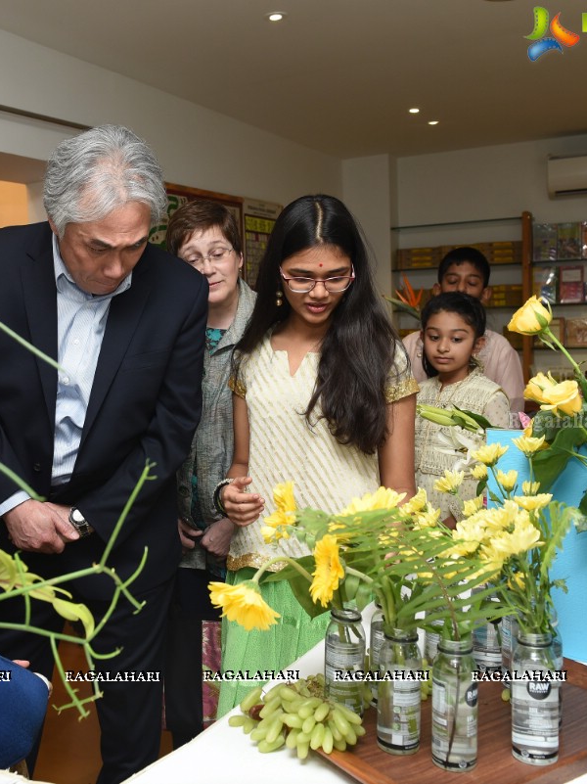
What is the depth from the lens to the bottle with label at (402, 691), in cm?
100.6
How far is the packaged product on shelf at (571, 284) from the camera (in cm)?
690.2
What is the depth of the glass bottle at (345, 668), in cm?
108.9
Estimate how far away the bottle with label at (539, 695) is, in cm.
98.5
